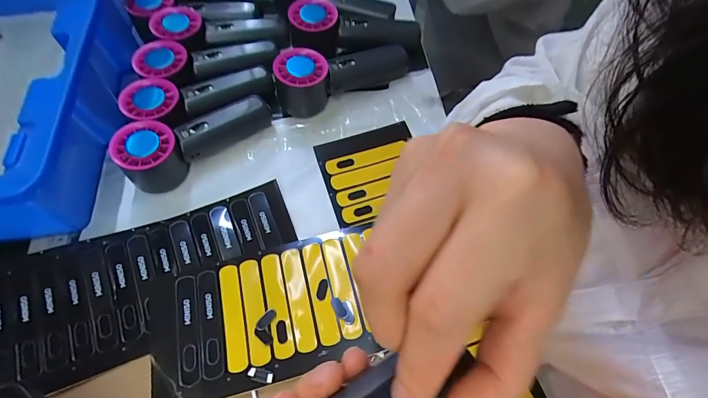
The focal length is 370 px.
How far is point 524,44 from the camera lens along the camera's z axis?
699 mm

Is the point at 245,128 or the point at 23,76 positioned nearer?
the point at 245,128

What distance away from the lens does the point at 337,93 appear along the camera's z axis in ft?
1.407

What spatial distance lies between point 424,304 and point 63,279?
0.364 metres

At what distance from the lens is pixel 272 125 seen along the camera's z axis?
422 millimetres

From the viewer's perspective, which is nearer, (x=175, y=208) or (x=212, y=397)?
(x=212, y=397)

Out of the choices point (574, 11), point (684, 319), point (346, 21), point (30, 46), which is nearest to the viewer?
point (684, 319)

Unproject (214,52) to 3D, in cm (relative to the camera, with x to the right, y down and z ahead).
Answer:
(-16.1, -16.9, 43.2)

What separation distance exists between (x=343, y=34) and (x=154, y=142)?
24.8cm

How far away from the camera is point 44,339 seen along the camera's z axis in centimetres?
31.4

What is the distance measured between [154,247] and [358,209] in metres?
0.195

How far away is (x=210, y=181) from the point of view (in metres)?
0.397

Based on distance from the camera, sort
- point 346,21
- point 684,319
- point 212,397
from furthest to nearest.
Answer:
point 346,21 → point 212,397 → point 684,319

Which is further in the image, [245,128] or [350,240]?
[245,128]

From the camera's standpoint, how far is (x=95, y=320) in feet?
1.068

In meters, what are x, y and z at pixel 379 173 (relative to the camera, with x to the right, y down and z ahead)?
(0.026, -0.027, 0.389)

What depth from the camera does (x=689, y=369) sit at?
0.568 feet

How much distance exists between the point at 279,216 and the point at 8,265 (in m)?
0.243

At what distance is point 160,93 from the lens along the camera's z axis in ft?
1.264

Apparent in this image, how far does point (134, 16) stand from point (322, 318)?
0.426m

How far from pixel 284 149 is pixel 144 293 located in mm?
193

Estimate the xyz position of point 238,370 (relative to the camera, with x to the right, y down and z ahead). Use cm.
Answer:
(-9.4, 13.9, 30.2)

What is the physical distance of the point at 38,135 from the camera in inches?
11.81
